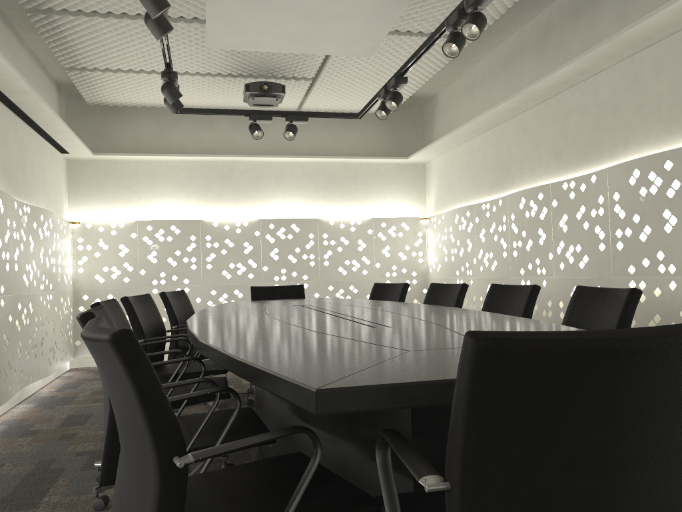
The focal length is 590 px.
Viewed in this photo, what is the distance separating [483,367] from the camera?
73cm

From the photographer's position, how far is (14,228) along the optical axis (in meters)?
3.95

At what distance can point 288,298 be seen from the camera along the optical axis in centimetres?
454

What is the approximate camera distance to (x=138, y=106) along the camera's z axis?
18.5 feet

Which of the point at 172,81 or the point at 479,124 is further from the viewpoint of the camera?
the point at 479,124

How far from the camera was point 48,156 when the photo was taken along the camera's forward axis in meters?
5.07

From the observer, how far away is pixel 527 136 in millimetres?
4500

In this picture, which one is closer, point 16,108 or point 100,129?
point 16,108

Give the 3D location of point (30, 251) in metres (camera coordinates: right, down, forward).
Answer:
(-2.25, -0.03, 4.28)

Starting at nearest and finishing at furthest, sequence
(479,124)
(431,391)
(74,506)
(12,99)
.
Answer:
(431,391) → (74,506) → (12,99) → (479,124)

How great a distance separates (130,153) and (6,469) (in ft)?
11.9

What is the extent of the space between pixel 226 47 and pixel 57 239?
8.71ft

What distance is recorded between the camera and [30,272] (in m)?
4.22

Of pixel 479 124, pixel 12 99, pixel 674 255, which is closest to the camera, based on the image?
pixel 674 255

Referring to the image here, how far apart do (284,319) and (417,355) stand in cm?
120

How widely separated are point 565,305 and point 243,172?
139 inches

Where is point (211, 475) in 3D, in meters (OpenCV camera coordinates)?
(-0.30, 0.50, 1.35)

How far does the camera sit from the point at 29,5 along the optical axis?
352 cm

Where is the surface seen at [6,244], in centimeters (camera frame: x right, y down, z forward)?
(-213, -7, 377)

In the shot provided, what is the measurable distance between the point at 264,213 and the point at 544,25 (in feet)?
10.5

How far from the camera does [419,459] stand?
872mm

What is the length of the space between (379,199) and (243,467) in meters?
5.21
